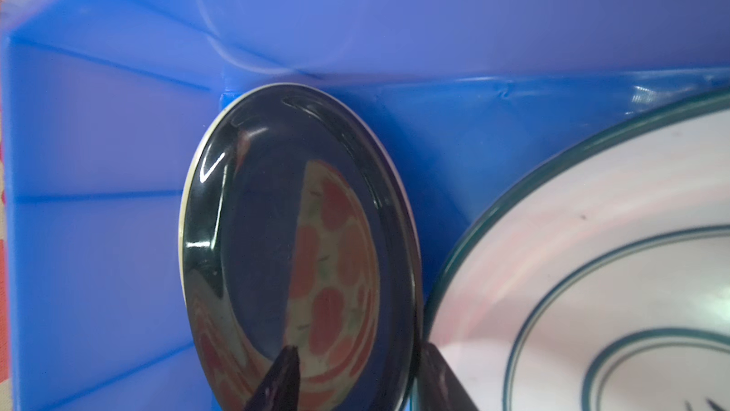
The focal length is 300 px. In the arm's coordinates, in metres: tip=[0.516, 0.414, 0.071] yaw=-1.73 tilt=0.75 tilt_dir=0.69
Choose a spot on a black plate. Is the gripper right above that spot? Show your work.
Black plate: at (275, 234)
Spot straight below the gripper: (375, 343)
Error right in the image ≈ -0.059 m
Error up in the image ≈ 0.030 m
Image right, in the arm's axes = (cos(yaw), sin(yaw)) = (cos(-1.73), sin(-1.73)) = (-0.159, -0.987)
Image up, in the arm's axes = (-sin(yaw), cos(yaw)) = (0.987, -0.159)
Move = error right × image right + error up × image up = -0.059 × (-0.159, -0.987) + 0.030 × (0.987, -0.159) = (0.039, 0.053) m
Goal = tip + move = (0.516, 0.414) + (0.039, 0.053) = (0.555, 0.467) m
Length of the move = √(0.039² + 0.053²) = 0.066 m
Lined up (within 0.02 m)? 0.066 ≥ 0.02, so no
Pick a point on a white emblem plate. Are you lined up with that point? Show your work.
White emblem plate: at (623, 280)
Spot straight below the gripper: (375, 343)
Error right in the image ≈ 0.068 m
Error up in the image ≈ 0.026 m
Image right, in the arm's axes = (cos(yaw), sin(yaw)) = (cos(-1.73), sin(-1.73)) = (-0.159, -0.987)
Image up, in the arm's axes = (-sin(yaw), cos(yaw)) = (0.987, -0.159)
Move = error right × image right + error up × image up = 0.068 × (-0.159, -0.987) + 0.026 × (0.987, -0.159) = (0.015, -0.071) m
Goal = tip + move = (0.516, 0.414) + (0.015, -0.071) = (0.531, 0.343) m
Length of the move = √(0.015² + (-0.071)²) = 0.073 m
Lined up (within 0.02 m)? 0.073 ≥ 0.02, so no
